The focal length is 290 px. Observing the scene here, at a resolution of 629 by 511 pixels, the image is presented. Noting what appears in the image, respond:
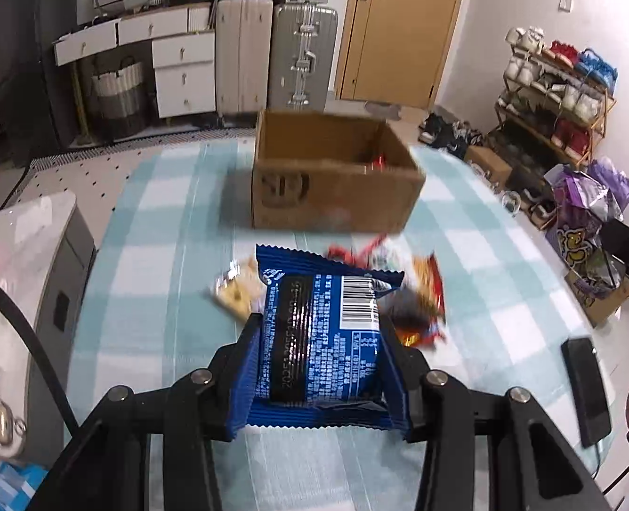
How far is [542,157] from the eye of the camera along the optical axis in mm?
1496

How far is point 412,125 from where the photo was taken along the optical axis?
2.308 m

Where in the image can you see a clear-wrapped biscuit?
[233,292]

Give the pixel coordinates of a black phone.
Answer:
(586, 389)

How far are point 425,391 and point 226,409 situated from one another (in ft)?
0.183

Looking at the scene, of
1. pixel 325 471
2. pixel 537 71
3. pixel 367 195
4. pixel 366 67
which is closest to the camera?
pixel 325 471

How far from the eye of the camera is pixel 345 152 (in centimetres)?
53.3

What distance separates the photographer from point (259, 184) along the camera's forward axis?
14.99 inches

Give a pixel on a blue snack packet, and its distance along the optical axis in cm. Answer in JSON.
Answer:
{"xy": [322, 333], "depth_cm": 10.9}

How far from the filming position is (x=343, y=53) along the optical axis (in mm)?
2120

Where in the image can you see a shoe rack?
(558, 107)

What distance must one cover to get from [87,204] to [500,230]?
1824 millimetres

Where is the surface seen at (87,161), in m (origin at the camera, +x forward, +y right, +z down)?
(1.495, -1.608, -0.649)

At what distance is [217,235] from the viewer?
16.68 inches

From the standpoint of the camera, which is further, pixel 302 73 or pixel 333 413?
pixel 302 73

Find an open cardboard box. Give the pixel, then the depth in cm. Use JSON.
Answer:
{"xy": [332, 172], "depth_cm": 36.3}

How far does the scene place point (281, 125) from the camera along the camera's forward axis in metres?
0.495

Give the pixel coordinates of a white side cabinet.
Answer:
(21, 253)

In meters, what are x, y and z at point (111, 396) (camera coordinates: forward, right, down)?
(0.063, -0.061, 0.042)

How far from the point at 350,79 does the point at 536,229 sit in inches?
80.94

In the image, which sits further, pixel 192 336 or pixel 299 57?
pixel 299 57

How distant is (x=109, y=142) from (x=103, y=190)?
657 millimetres

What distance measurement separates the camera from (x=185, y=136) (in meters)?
1.739
